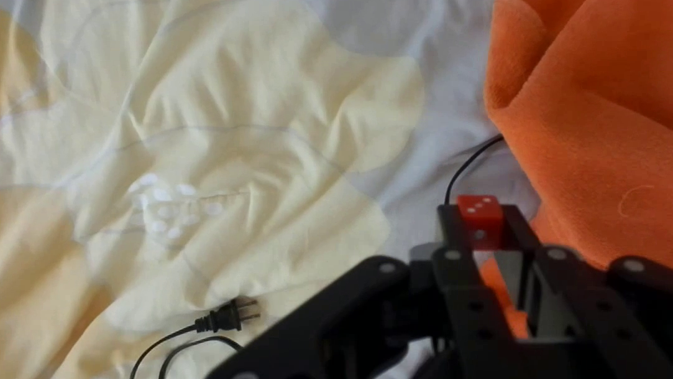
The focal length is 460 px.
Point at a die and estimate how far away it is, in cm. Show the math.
Position in the image: (481, 222)
Edges: (476, 195), (494, 251)
Size in the image = √((494 − 476)² + (251 − 195)²) = 59 px
Physical size ≈ 2.1 cm
Depth = focal length × physical size / size in the image = 460 × 2.1 / 59 = 16.4 cm
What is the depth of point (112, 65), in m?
0.348
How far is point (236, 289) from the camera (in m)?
0.380
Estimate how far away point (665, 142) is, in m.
0.271
